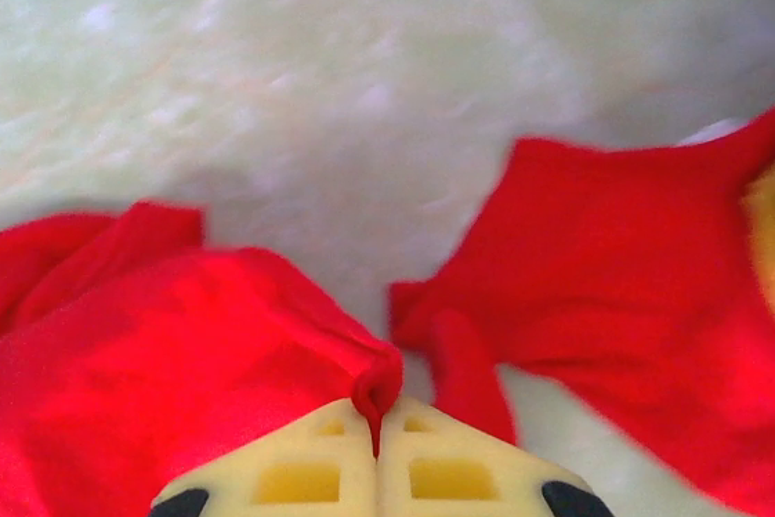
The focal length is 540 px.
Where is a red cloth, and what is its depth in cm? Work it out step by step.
Pixel: (601, 277)
Endpoints: (391, 327), (771, 315)
Size in pixels = √((771 - 391)² + (327 - 315)²) = 380 px
Actual size ≈ 17.1 cm
Distance = focal length · actual size / size in pixels = 540 · 17.1 / 380 = 24.3 cm
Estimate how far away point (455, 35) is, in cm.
33.2
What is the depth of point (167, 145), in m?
0.314
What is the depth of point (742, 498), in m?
0.246
